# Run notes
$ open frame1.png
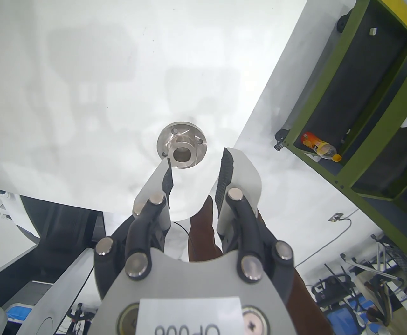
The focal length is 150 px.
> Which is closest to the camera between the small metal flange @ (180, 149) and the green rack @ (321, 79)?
small metal flange
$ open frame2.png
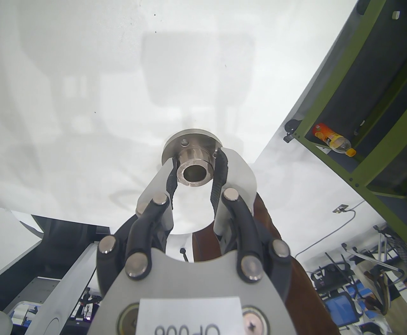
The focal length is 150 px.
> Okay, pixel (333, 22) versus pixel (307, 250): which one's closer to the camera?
pixel (333, 22)
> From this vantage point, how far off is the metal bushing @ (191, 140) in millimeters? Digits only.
120
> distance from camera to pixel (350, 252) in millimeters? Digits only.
2055
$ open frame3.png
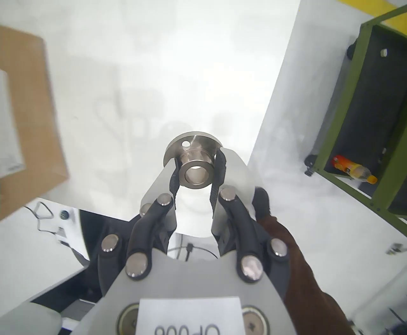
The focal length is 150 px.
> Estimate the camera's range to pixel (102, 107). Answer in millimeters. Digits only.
233
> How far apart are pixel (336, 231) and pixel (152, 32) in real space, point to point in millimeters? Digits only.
1491
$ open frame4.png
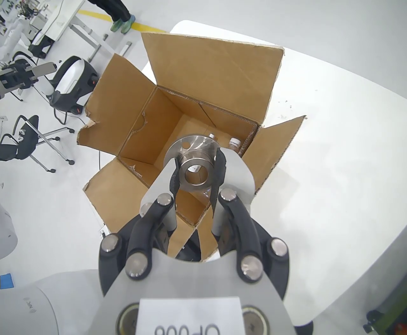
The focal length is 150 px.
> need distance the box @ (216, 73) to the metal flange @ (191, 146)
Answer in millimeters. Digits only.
195
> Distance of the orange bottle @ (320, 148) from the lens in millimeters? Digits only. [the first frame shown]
665
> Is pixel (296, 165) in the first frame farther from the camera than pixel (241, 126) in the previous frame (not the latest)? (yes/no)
Yes.
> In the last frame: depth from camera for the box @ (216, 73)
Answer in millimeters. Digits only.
262
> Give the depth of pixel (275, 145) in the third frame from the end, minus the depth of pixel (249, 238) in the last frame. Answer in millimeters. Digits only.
833
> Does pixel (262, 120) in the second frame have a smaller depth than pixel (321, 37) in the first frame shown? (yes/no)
Yes.
